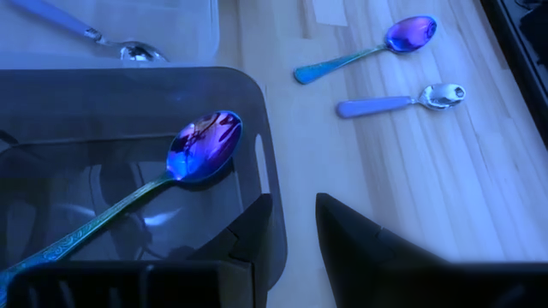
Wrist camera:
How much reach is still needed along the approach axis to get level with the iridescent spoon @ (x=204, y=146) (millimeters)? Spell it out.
ninety-three millimetres
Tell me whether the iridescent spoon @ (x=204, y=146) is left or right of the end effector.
left
